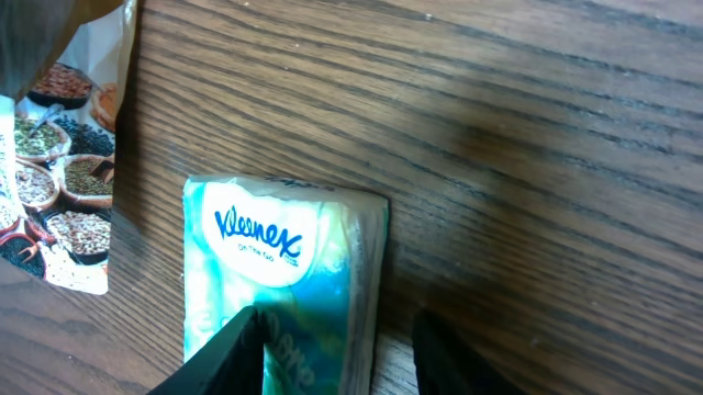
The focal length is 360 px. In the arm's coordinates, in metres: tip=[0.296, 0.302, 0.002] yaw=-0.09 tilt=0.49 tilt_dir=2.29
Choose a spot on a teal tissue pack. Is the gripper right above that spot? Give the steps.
Teal tissue pack: pixel (287, 273)
Going straight down, the gripper lands at: (347, 326)
Offset right in the image ≈ -0.011 m
Offset up in the image ≈ 0.017 m
Image right, in the arm's axes = (cos(yaw), sin(yaw)) = (cos(-0.09), sin(-0.09)) = (0.996, -0.090)
Image up, in the arm's axes = (-sin(yaw), cos(yaw)) = (0.090, 0.996)
Move = offset right × image right + offset up × image up = -0.011 × (0.996, -0.090) + 0.017 × (0.090, 0.996) = (-0.009, 0.018) m
Target = tip + move = (0.296, 0.302) + (-0.009, 0.018) = (0.287, 0.320) m
Length of the move = √((-0.009)² + 0.018²) = 0.02012 m
Lined up (within 0.02 m)? 0.02012 ≥ 0.02, so no
